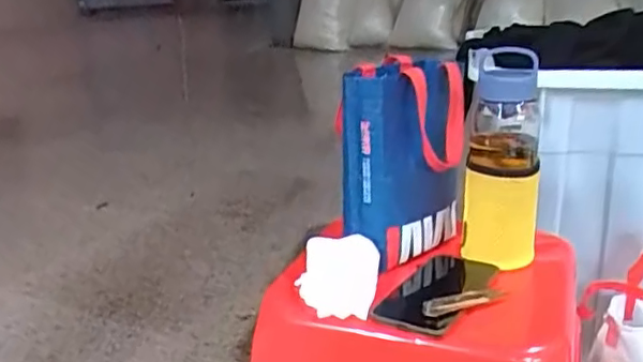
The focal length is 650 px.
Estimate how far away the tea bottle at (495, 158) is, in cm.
72.2
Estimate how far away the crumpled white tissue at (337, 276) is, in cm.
67.2
